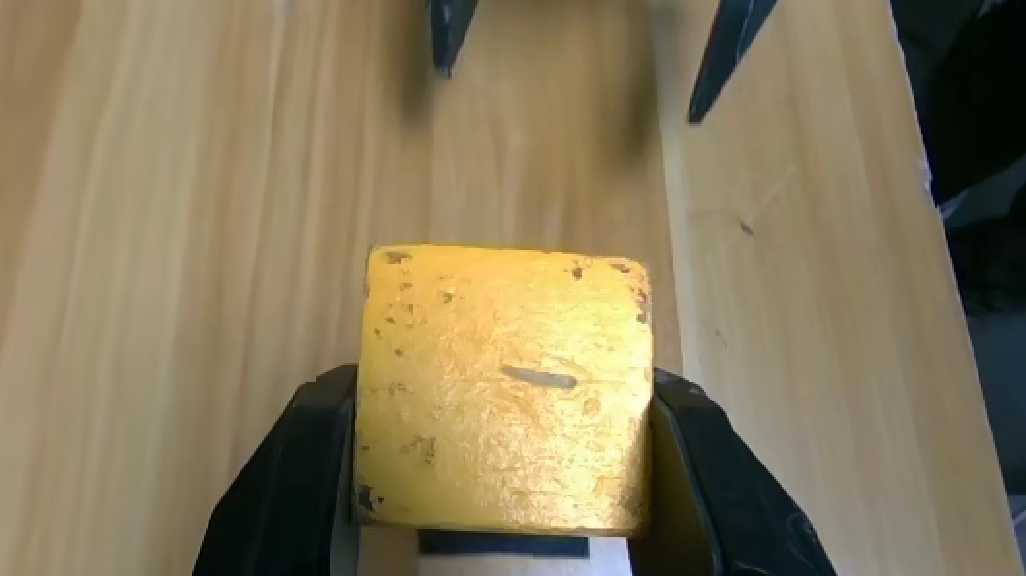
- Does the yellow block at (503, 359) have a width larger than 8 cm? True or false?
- False
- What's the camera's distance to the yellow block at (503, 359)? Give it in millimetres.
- Close to 103 mm.
